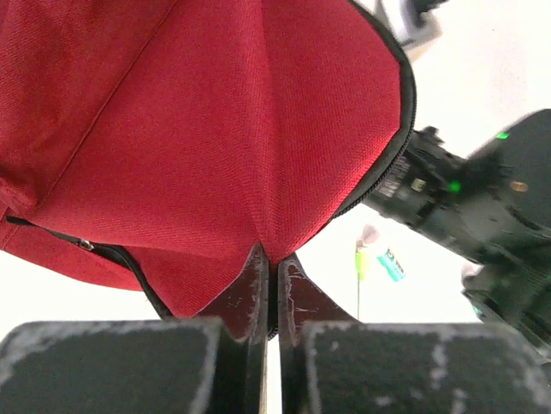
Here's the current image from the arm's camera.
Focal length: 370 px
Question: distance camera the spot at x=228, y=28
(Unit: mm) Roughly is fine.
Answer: 184 mm

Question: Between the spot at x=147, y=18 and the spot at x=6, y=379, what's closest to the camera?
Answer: the spot at x=6, y=379

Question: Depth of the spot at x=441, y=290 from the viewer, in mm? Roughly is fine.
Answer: 506 mm

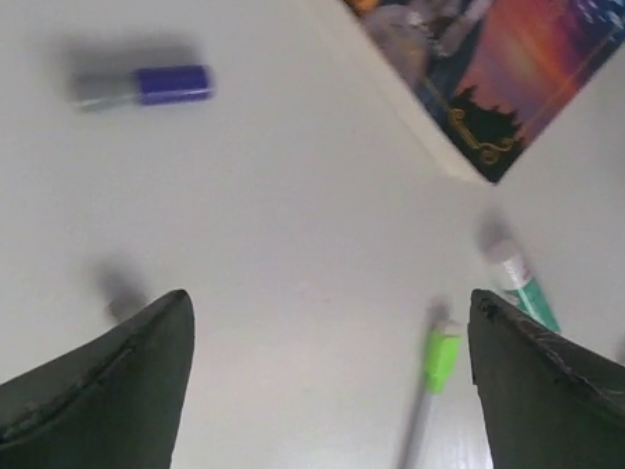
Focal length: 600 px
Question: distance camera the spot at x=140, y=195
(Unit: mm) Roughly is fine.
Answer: 259 mm

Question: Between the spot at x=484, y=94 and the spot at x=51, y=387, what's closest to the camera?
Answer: the spot at x=51, y=387

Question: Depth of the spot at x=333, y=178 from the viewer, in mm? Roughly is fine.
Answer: 291 mm

